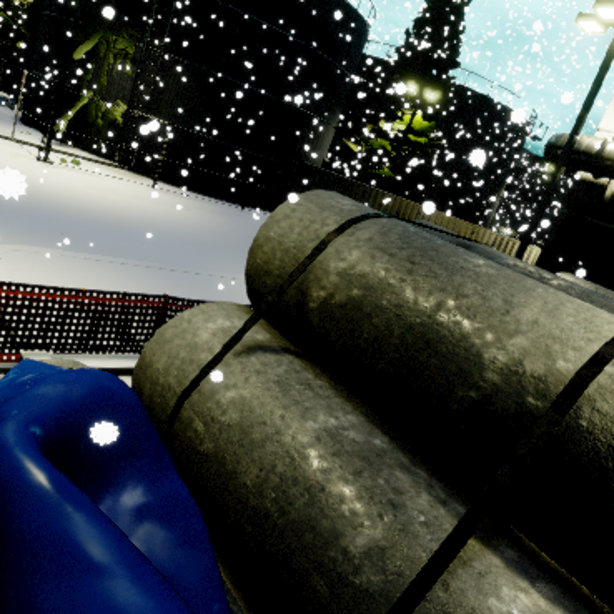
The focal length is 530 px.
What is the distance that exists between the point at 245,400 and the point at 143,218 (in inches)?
608

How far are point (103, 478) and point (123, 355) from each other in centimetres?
586

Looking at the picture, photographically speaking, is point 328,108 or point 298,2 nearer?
point 298,2

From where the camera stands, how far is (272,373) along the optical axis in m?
5.64

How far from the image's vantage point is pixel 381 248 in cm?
565

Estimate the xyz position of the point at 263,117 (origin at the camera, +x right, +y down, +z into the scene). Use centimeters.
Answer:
(-225, -1017, 2838)

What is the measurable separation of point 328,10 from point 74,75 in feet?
44.6

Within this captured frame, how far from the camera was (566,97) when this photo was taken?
18.2ft

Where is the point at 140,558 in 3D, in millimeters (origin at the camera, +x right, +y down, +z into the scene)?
(-682, 1037, 2264)

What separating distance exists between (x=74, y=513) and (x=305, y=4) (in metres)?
29.7

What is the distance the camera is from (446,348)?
4.59 metres

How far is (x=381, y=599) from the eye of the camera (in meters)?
3.74

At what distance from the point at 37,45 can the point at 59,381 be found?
33202 mm

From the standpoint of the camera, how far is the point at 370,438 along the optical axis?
4.86 m

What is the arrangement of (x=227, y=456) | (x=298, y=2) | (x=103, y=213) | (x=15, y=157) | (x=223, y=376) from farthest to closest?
(x=298, y=2), (x=15, y=157), (x=103, y=213), (x=223, y=376), (x=227, y=456)

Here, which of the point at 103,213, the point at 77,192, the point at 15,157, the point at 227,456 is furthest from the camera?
the point at 15,157

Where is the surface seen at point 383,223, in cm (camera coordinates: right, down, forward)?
(90, -97, 609)

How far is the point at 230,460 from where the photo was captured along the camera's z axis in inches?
199

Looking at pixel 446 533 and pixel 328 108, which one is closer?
pixel 446 533

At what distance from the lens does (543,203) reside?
47.8 ft

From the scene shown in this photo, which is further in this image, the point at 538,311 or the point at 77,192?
the point at 77,192

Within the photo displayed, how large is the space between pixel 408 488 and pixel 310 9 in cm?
2852

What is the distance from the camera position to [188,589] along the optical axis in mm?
2688
